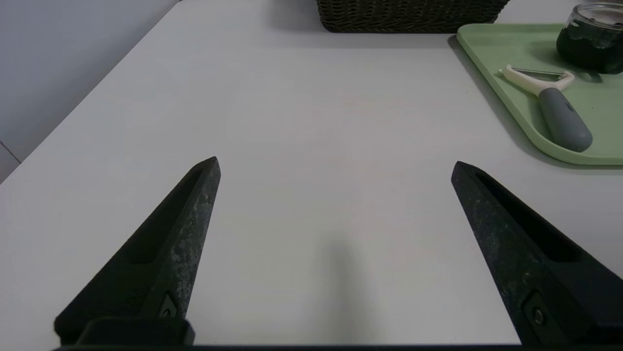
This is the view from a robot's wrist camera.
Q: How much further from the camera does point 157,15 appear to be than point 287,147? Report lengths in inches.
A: I'd say 9.2 inches.
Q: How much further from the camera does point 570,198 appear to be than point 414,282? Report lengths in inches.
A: I'd say 1.6 inches.
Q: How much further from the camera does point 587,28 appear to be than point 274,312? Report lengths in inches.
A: I'd say 6.0 inches.
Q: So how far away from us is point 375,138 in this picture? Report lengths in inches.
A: About 10.6 inches.
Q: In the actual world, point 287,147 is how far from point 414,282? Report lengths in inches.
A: Estimated: 5.6 inches.
